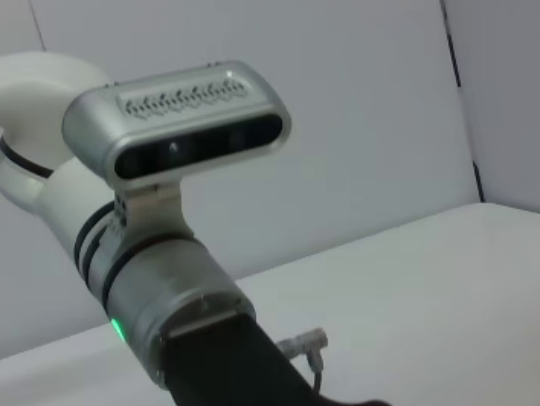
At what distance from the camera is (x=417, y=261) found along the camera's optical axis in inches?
33.12

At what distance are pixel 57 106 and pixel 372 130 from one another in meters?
0.471

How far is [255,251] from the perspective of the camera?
94.1cm

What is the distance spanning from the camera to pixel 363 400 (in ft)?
1.938

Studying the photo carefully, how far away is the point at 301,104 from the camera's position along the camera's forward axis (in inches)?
36.66

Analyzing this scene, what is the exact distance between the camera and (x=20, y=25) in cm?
84.8

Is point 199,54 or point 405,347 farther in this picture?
point 199,54

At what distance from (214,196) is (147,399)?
0.288 metres

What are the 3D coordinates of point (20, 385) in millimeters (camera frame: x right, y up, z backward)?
(-211, -155, -779)

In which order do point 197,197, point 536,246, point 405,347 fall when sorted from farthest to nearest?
point 197,197 → point 536,246 → point 405,347

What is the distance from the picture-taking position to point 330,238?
0.960 m

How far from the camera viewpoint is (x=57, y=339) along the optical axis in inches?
35.49

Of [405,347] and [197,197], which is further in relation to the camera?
[197,197]

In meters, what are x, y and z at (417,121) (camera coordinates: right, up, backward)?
(0.153, 0.085, -0.967)

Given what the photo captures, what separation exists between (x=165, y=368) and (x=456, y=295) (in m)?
0.388

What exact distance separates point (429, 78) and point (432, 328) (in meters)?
0.361

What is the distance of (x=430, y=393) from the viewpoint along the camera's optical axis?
581 millimetres

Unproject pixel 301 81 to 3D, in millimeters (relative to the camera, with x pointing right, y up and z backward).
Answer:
(31, 122, -928)

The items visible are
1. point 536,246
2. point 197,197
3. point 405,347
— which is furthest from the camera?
point 197,197

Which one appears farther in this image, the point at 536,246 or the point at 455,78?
the point at 455,78

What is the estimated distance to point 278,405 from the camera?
0.362 metres

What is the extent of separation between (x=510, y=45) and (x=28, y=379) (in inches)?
20.70

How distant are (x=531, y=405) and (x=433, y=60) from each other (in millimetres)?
499
